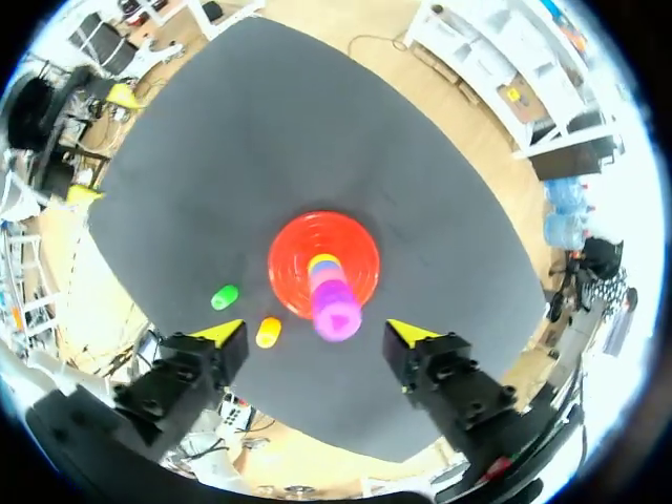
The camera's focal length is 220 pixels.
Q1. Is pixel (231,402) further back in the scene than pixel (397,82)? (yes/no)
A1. No.

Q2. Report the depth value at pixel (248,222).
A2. 34.2 centimeters.

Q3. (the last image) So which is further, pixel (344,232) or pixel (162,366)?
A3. Pixel (344,232).

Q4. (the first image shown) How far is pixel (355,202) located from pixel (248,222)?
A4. 17.4 centimeters.

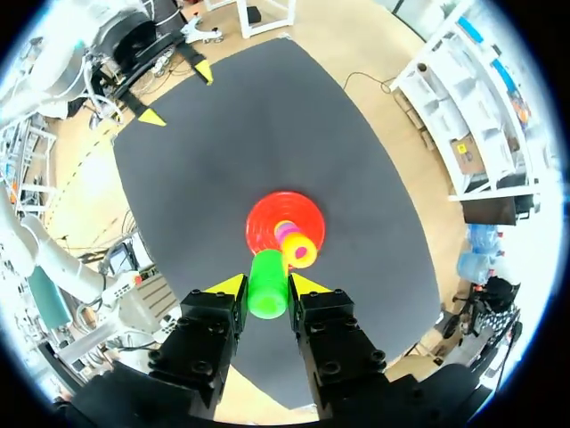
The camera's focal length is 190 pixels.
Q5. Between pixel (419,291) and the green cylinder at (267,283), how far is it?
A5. 57.7 centimeters.

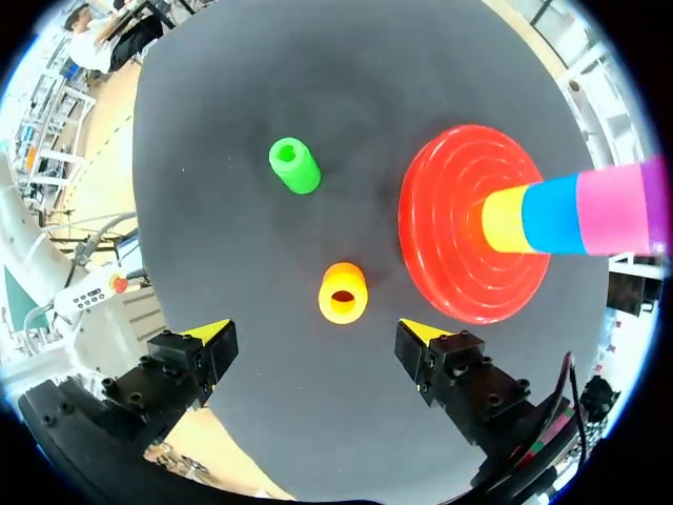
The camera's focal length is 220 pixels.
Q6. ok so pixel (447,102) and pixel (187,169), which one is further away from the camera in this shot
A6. Pixel (187,169).

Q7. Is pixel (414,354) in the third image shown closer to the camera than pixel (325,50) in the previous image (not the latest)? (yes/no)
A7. Yes.

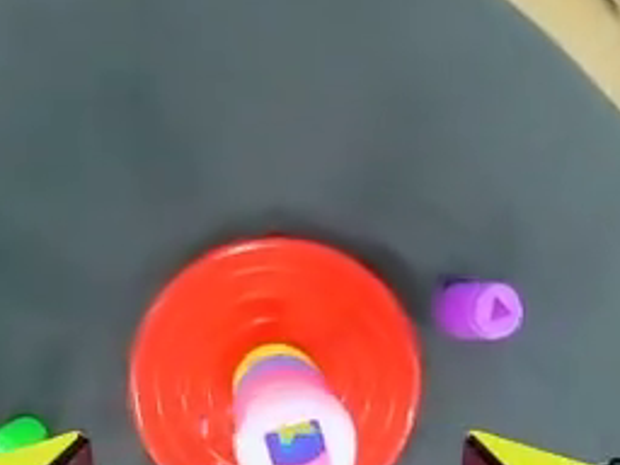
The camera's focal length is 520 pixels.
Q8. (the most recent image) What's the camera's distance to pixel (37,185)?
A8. 30.3 centimeters.

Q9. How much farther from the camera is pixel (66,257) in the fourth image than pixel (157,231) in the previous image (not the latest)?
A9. 10.6 centimeters.

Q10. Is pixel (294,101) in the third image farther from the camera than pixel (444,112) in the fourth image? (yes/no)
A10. No.

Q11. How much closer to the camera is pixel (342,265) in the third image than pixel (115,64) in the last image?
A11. 16.2 centimeters.

